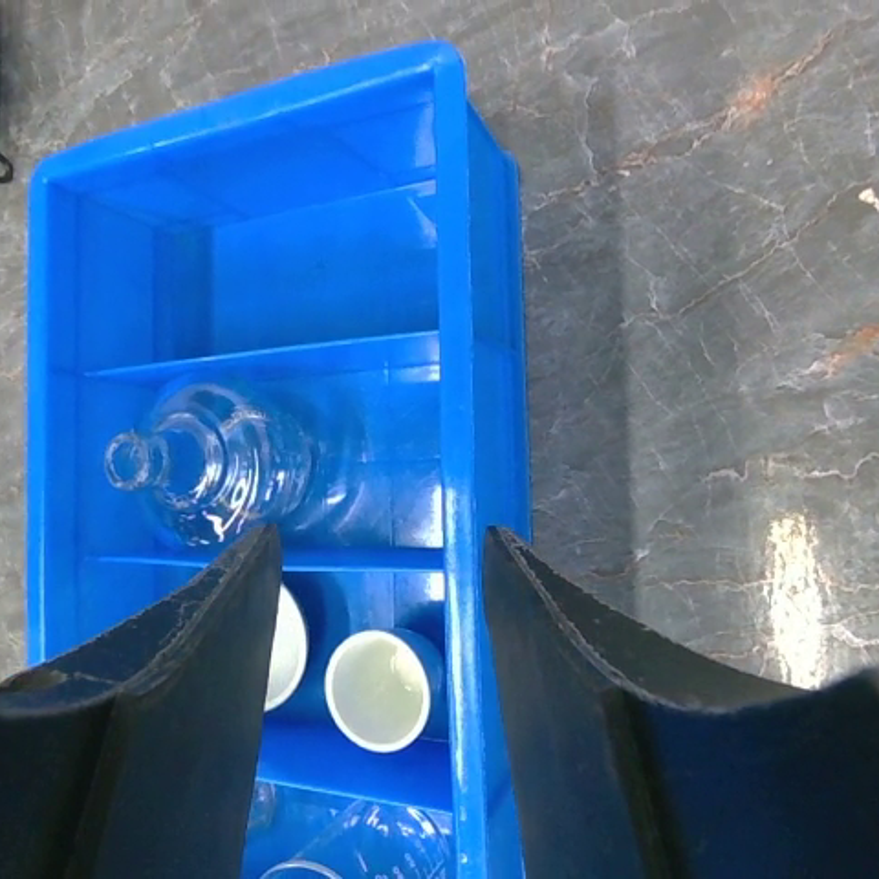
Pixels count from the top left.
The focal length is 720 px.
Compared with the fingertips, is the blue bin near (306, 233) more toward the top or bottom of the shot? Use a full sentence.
The blue bin near (306, 233) is closer to the top edge than the fingertips.
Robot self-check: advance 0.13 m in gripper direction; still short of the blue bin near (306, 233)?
Yes.
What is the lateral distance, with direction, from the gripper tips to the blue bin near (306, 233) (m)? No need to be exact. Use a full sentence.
The side-to-side move that centers the gripper on the blue bin near (306, 233) is 0.04 m to the left.
